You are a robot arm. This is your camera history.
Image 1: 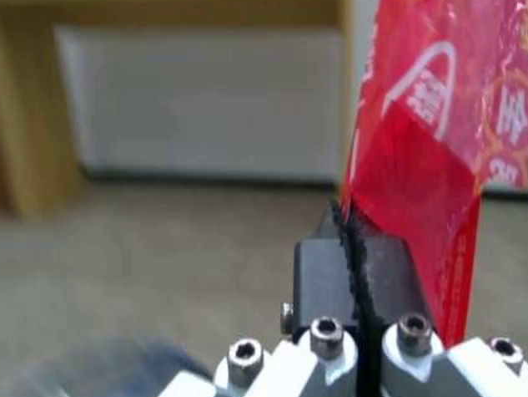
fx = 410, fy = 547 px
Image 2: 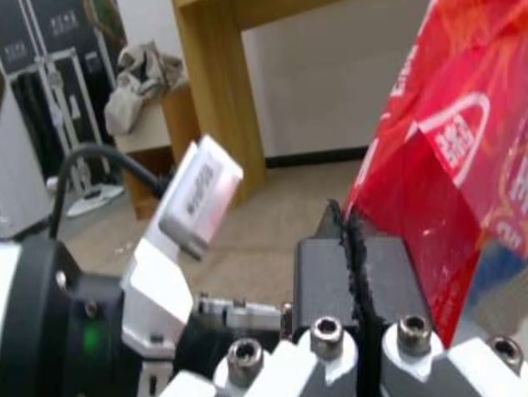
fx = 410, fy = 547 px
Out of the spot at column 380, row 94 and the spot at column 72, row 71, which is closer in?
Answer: the spot at column 380, row 94
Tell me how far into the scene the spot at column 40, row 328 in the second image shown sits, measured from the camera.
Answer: 0.16 meters
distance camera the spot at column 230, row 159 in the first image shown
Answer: 1.98 meters
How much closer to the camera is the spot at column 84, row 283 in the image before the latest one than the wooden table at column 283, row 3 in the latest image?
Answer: 0.57 meters
